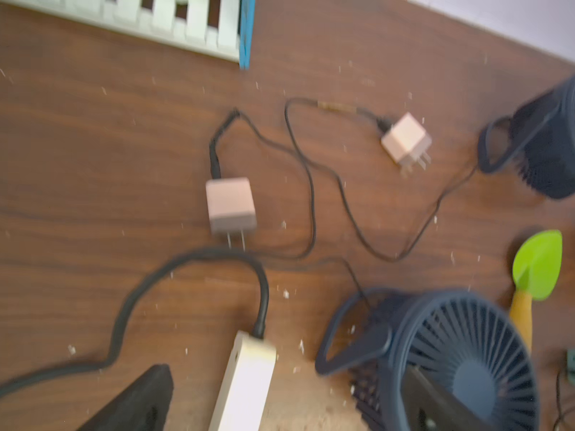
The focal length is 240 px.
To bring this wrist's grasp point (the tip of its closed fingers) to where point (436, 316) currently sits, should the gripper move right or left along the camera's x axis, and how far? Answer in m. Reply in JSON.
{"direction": "right", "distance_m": 0.111}

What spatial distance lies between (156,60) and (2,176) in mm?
170

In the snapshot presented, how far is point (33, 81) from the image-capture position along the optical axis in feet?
0.748

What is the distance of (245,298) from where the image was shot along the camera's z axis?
229 millimetres

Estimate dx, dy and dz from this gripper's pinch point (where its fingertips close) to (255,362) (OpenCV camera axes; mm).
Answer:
(-22, 45, 79)

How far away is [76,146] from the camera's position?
0.223m

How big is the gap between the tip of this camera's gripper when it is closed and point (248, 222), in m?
0.141

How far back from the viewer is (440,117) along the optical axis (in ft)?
1.161

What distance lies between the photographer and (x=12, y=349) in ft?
0.545

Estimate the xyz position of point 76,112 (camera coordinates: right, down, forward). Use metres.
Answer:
(-0.199, -0.091, 0.231)

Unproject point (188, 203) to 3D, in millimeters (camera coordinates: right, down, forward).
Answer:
(-99, -10, 239)

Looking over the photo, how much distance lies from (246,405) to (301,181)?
7.91 inches

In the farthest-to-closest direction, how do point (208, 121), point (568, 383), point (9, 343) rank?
point (568, 383)
point (208, 121)
point (9, 343)

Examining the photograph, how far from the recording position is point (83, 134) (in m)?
0.228

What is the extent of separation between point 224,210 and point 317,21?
11.41 inches

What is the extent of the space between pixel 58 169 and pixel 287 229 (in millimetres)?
213

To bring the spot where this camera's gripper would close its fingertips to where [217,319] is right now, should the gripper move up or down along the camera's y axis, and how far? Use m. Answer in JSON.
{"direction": "down", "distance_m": 0.034}

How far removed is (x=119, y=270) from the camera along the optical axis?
0.203m

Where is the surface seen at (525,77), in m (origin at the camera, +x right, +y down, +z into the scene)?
(0.420, -0.227, 0.450)

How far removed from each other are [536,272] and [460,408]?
0.388 meters

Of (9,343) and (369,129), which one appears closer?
(9,343)

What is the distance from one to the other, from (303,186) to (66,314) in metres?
0.236

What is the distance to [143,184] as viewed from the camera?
9.09 inches

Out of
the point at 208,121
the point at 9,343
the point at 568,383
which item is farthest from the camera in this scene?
the point at 568,383

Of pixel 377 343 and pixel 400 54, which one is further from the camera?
pixel 400 54

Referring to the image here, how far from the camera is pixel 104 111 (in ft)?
0.786

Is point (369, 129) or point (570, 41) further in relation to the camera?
point (570, 41)
